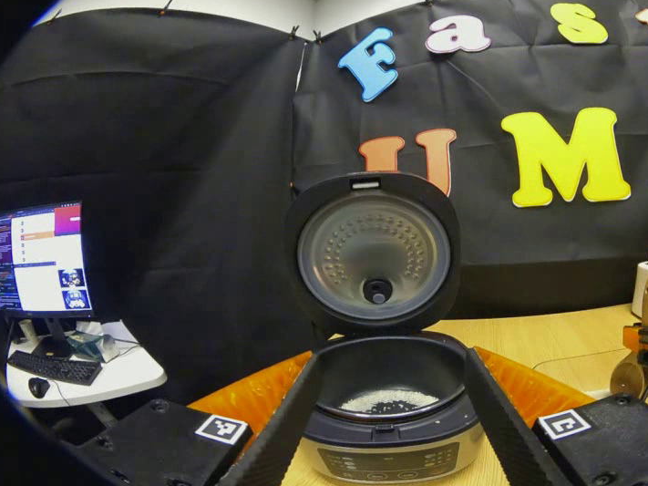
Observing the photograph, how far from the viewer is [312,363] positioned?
14.1cm

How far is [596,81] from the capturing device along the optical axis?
0.37m

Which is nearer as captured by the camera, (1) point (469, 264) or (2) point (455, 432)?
(2) point (455, 432)

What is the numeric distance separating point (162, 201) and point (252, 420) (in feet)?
2.77

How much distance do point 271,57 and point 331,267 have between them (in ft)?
3.30

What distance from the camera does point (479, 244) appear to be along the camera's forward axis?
64.1 cm

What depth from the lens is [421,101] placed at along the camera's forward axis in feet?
2.29

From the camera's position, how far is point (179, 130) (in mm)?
759

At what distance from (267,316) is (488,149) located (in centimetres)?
89.4

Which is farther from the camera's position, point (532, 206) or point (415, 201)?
point (532, 206)

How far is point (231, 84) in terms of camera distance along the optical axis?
82.6 centimetres

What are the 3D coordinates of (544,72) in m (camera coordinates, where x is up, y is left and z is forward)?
(0.511, -0.535, 0.462)

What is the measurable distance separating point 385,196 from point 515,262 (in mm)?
490

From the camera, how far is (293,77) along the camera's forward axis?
968 mm

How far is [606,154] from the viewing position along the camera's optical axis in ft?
1.32

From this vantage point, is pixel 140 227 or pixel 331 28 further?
pixel 331 28

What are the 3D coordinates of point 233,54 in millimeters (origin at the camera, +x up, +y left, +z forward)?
(741, 376, 803)

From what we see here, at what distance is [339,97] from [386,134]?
0.877 ft

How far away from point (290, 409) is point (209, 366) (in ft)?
3.02

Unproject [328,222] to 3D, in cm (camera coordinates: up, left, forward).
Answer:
(2.7, -0.5, 34.6)

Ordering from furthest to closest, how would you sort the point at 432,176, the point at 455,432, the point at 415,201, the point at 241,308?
the point at 241,308 → the point at 432,176 → the point at 415,201 → the point at 455,432

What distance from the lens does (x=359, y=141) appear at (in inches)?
32.82

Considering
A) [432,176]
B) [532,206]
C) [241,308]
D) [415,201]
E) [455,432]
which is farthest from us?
[241,308]
